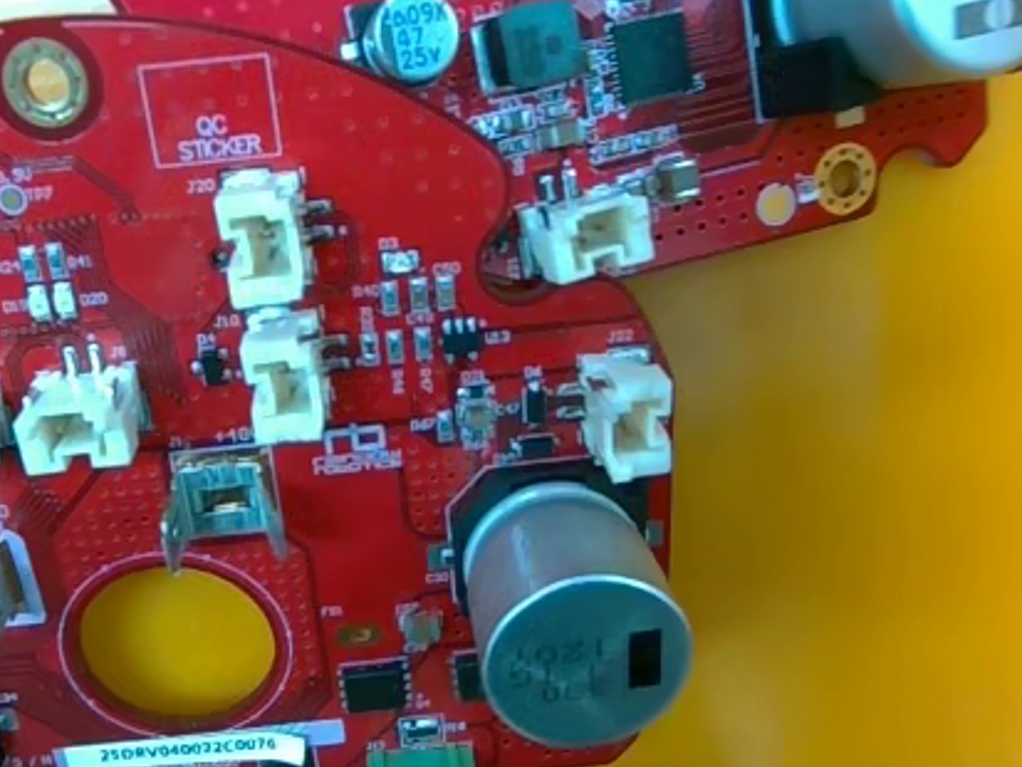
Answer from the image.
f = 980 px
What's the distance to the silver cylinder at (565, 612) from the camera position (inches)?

3 in

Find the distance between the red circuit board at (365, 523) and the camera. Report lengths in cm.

9 cm

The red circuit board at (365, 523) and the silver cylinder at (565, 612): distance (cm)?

2 cm

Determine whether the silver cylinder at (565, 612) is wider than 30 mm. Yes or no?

no

